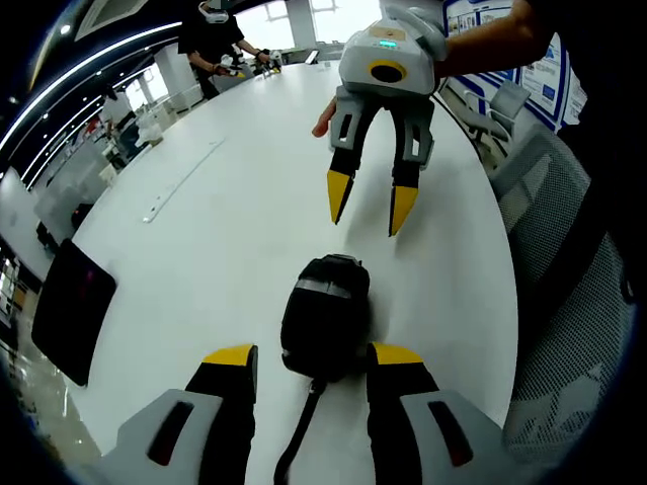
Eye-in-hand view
### the depth at the point at (257, 183)? A rough figure will do.
The photo places the point at (257, 183) at a depth of 33cm.

### Is the point at (262, 243) nearer than 20cm to the camera or not?
no

### Which is at less depth: the point at (220, 354) or the point at (229, 236)?
Of the point at (220, 354) and the point at (229, 236), the camera is closer to the point at (220, 354).

### Is the gap between the camera and the point at (134, 227) smaller than 20cm?
no

### What's the straight distance from the point at (220, 354) over to the point at (458, 199)? A rough figure will do.
As the crow flies, the point at (220, 354) to the point at (458, 199) is 33cm.

### Work out how far the point at (458, 199) is from the camera's viewpoint. A rough figure will do.
By my estimate, the point at (458, 199) is 26cm from the camera.

